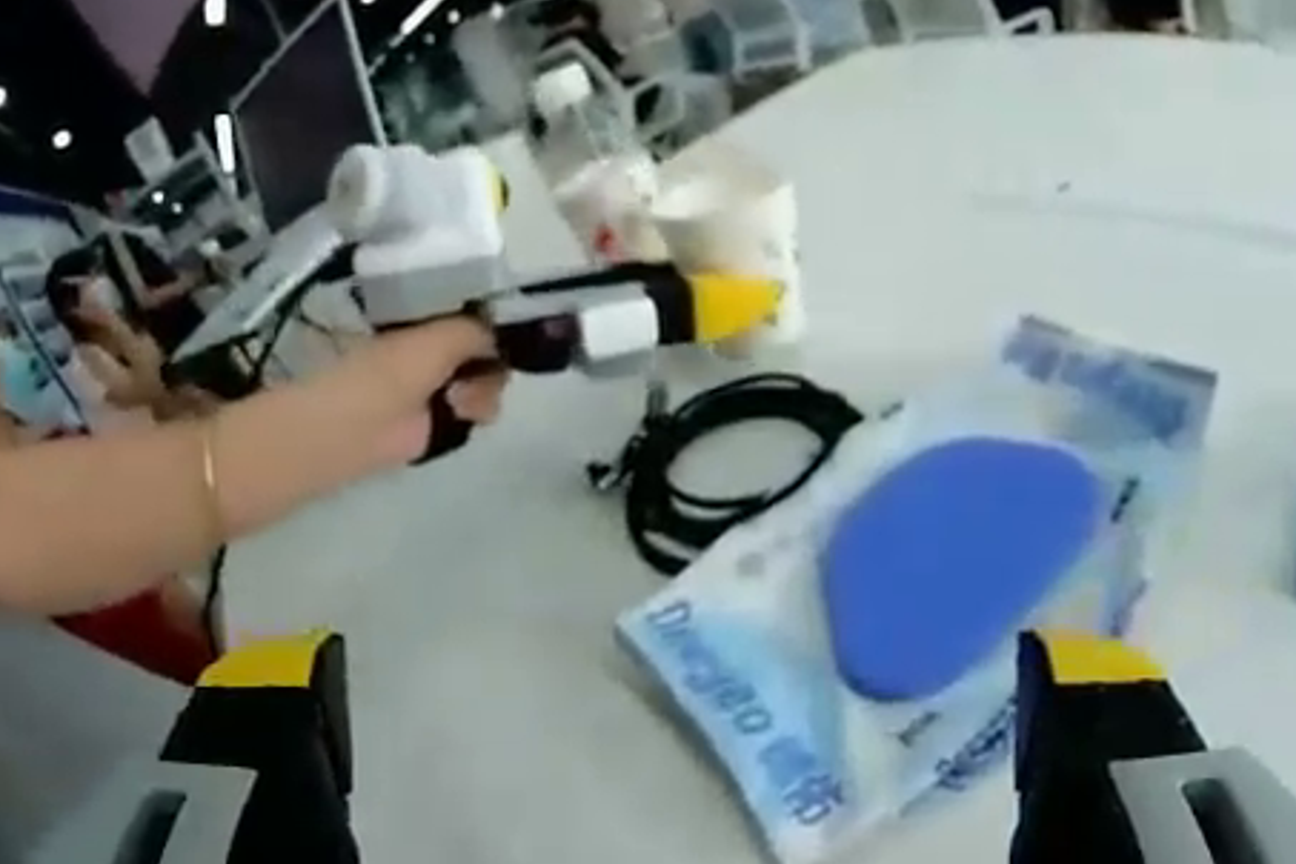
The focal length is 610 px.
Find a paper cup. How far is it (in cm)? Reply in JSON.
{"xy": [725, 216], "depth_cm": 25.6}
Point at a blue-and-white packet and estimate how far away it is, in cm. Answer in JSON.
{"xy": [825, 762], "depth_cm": 13.7}
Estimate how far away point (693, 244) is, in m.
0.267
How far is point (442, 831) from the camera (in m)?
0.163
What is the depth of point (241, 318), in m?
0.457
